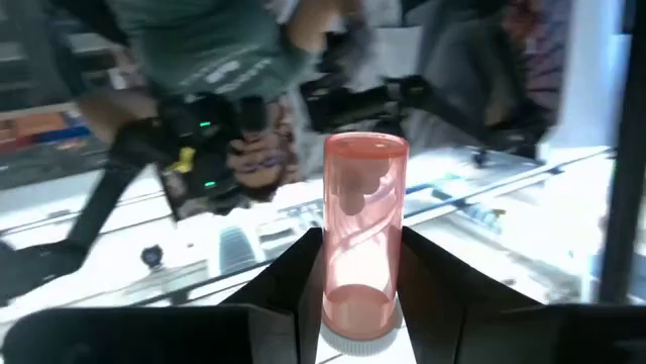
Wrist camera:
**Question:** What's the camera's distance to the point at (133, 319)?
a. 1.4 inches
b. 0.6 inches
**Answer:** a

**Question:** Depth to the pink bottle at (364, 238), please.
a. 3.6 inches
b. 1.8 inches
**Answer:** a

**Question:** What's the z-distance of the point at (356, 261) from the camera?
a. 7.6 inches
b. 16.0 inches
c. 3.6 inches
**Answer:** c

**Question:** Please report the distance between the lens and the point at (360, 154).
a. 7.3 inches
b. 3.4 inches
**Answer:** b

